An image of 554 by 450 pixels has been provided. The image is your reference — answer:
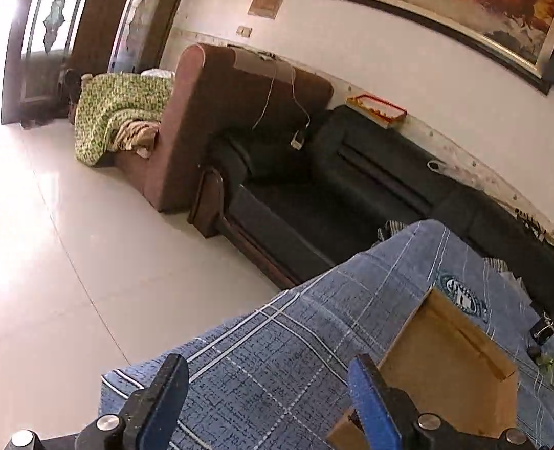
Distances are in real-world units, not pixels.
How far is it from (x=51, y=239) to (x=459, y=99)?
219.8 cm

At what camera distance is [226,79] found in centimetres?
129.5

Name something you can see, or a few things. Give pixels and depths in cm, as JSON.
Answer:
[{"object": "cardboard box", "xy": [450, 383], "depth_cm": 31.2}, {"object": "blue cloth", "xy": [271, 424], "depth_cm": 19.7}]

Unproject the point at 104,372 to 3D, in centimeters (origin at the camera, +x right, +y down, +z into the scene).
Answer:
(-56.9, 45.9, 83.2)

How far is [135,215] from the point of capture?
5.083 ft

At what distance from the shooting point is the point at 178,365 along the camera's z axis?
0.314 feet

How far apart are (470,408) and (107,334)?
1.090m

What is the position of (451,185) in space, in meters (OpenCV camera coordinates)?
(0.850, -0.220, 1.369)

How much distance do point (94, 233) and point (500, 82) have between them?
223.8 cm

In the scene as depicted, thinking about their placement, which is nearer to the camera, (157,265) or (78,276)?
(78,276)

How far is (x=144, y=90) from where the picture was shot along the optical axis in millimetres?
1748

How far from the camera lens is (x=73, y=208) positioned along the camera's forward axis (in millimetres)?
1415

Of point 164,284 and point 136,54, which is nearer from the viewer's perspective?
point 164,284

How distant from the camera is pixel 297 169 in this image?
5.310ft

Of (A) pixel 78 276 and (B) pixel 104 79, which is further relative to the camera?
(B) pixel 104 79

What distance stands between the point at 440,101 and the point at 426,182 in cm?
54.3

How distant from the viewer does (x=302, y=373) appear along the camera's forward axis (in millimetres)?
249

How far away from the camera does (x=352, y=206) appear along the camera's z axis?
157.1 centimetres
